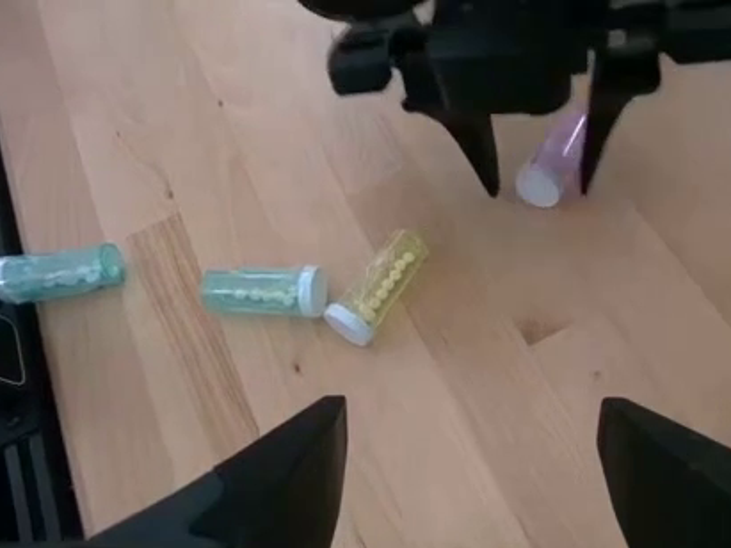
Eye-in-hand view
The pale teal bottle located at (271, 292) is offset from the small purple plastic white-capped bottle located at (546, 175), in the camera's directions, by 15.0 cm to the left, 7.0 cm down and 3.7 cm back.
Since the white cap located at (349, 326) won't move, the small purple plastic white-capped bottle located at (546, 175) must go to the left in the image to meet it.
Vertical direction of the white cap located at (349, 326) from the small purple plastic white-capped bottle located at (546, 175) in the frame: down
